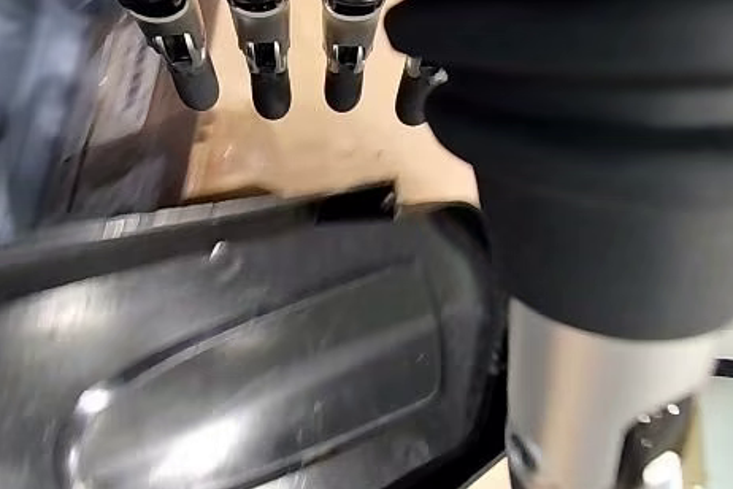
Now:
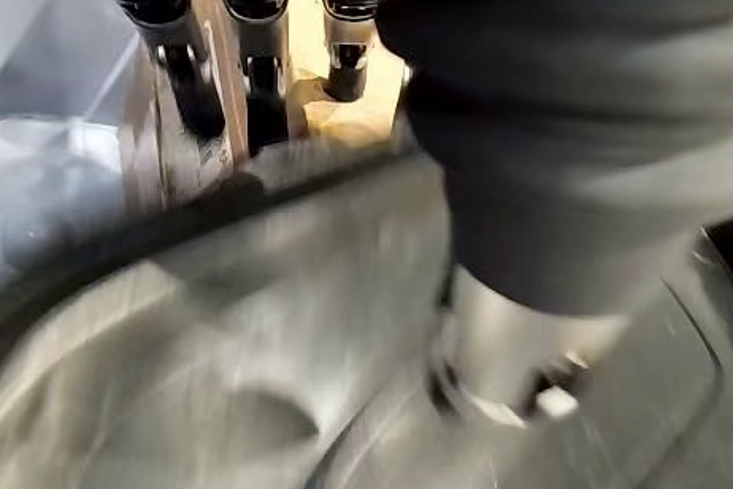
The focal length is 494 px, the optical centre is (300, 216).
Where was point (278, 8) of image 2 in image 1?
on the gripper
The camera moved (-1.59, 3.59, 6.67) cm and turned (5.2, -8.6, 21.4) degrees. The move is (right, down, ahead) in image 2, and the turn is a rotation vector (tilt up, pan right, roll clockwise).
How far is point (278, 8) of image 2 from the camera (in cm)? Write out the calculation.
In image 1: it moves with the camera, so can't triangulate
Depth ≈ 13.6 cm
